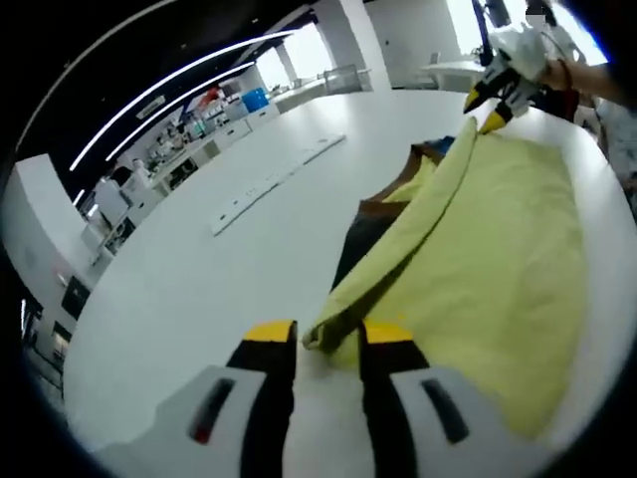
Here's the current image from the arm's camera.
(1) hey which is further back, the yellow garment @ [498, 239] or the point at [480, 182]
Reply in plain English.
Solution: Looking at the yellow garment @ [498, 239] and the point at [480, 182], the one further back is the point at [480, 182].
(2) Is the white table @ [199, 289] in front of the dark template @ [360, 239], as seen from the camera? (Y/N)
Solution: N
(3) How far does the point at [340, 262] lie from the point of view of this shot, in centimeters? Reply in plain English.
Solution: The depth of the point at [340, 262] is 16.6 cm.
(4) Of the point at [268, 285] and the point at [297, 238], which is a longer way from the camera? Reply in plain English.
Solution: Between the point at [297, 238] and the point at [268, 285], the one that lies farther from the camera is the point at [297, 238].
